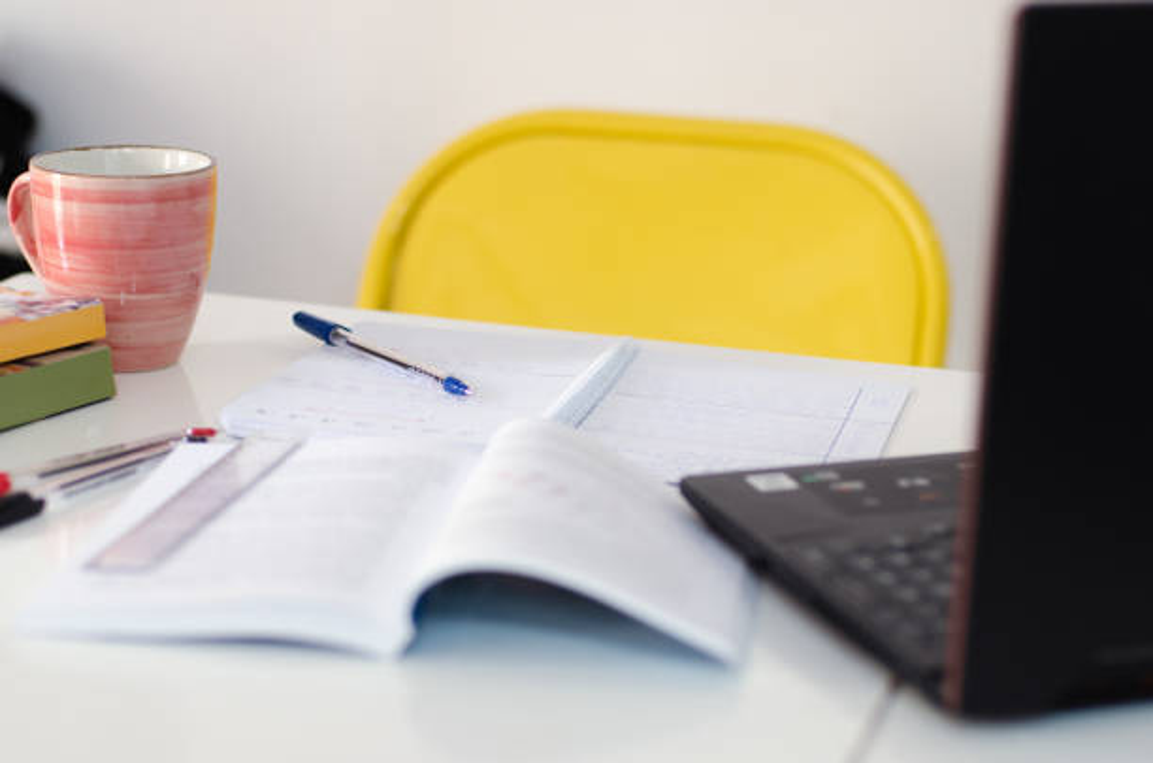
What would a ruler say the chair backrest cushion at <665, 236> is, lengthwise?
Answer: Best guess, 41.1 cm.
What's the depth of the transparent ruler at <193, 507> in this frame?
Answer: Roughly 87.1 cm from the viewpoint.
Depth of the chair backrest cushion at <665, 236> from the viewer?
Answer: 147.5 cm.
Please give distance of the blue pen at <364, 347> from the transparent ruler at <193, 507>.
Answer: It's about 28.8 cm.
